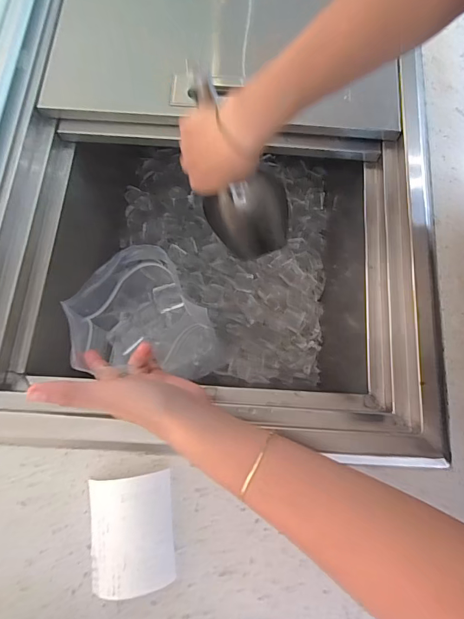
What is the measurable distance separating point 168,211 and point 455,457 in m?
0.51

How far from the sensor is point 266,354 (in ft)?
2.07

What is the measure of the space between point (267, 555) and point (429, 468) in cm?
15.1

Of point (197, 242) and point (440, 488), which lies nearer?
point (440, 488)

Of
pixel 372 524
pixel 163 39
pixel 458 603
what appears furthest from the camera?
pixel 163 39

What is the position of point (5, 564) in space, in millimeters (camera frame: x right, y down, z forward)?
(-173, 192, 340)

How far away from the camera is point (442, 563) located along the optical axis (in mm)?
229

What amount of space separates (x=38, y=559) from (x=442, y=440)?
13.46 inches

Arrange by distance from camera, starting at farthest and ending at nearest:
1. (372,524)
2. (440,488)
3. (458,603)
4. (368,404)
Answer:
(368,404)
(440,488)
(372,524)
(458,603)

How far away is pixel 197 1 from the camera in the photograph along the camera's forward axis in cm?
53.7

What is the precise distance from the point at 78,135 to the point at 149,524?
38.7cm

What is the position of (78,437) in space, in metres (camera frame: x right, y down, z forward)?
(-0.127, 0.104, 0.352)

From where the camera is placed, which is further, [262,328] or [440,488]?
[262,328]

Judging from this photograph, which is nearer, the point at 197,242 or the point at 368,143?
the point at 368,143

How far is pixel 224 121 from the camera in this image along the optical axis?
0.30 meters

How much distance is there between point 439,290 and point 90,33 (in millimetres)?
637

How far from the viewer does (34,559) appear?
1.118 ft

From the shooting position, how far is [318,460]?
282 millimetres

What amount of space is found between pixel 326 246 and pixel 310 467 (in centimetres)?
43.5

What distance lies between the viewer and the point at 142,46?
605mm

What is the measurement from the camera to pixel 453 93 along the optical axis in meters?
0.39

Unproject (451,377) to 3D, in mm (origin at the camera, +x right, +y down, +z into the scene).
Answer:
(200, 59, 350)

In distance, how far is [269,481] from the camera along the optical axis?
0.888 ft
